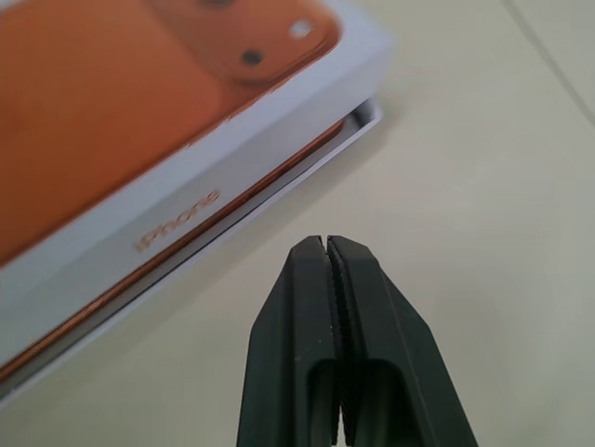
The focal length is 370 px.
Can you see the white box?
Answer:
Yes.
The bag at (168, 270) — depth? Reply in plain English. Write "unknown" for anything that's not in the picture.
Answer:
unknown
